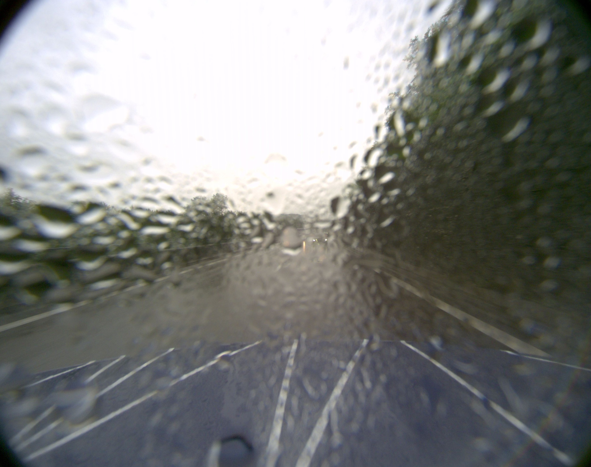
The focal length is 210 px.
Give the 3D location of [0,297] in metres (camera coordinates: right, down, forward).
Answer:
(-6.68, 1.39, 4.68)

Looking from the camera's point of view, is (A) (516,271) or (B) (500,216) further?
(B) (500,216)

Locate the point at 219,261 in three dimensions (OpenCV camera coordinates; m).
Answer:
(-4.97, 1.62, 13.34)

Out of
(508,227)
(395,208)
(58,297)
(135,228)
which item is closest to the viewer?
(508,227)

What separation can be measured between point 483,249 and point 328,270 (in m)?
5.14

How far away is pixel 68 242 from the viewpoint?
1258 centimetres

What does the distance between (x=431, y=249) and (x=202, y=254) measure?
12.4 meters

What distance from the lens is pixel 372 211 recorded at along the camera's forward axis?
16.0 metres

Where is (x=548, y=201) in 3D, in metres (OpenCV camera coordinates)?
(4.76, -0.65, 3.93)

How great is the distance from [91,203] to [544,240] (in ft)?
109

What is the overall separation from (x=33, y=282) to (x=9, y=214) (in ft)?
31.6

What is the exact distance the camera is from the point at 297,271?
866cm

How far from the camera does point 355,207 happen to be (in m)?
26.1

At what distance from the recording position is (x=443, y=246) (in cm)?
663

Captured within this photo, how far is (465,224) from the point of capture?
19.1 feet

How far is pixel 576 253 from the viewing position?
132 inches

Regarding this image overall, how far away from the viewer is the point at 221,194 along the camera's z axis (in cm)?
2830

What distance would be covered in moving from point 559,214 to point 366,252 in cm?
1076

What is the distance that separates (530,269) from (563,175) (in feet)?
5.84

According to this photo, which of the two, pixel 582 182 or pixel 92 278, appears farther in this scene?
pixel 92 278

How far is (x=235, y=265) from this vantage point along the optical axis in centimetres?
1147

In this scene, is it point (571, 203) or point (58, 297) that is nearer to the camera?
point (571, 203)

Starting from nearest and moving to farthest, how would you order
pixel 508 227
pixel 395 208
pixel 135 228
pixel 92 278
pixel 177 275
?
pixel 508 227 < pixel 92 278 < pixel 177 275 < pixel 395 208 < pixel 135 228
